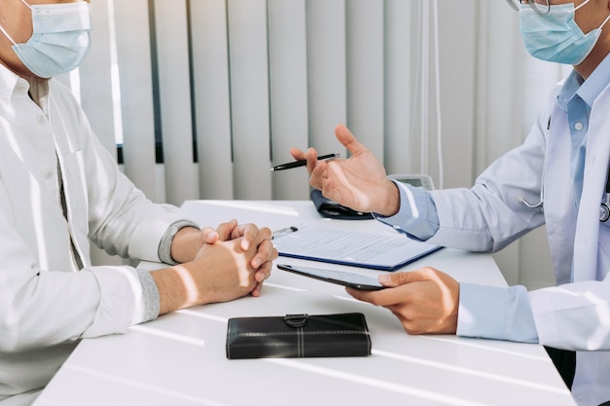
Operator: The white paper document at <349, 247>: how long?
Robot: 0.27m.
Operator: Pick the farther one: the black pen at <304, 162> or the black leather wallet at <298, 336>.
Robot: The black pen.
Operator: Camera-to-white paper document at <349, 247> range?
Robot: 1.78m.
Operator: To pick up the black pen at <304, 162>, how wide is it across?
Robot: 0.01m.
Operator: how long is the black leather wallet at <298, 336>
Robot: 0.18m.
